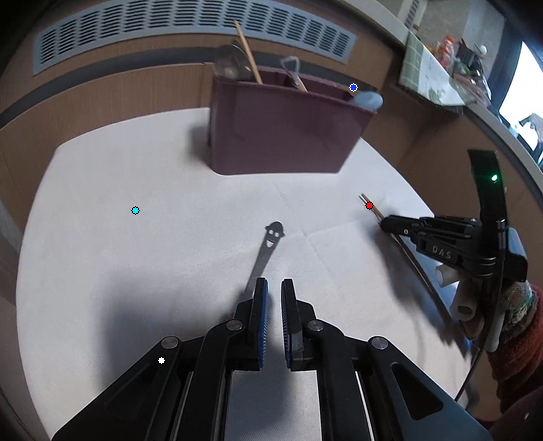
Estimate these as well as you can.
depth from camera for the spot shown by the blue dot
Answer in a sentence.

Looking through the camera, the spot shown by the blue dot is about 39.7 centimeters away.

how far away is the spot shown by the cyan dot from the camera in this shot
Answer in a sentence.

The spot shown by the cyan dot is at a depth of 16.2 centimeters.

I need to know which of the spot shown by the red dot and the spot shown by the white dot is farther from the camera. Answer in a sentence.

For the spot shown by the red dot versus the spot shown by the white dot, the deeper object is the spot shown by the red dot.

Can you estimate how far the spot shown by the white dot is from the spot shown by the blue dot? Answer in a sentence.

The vector from the spot shown by the blue dot to the spot shown by the white dot has a length of 57.2 centimeters.

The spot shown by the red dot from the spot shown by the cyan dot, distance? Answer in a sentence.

The spot shown by the cyan dot lies at a distance from the spot shown by the red dot of about 26.9 centimeters.

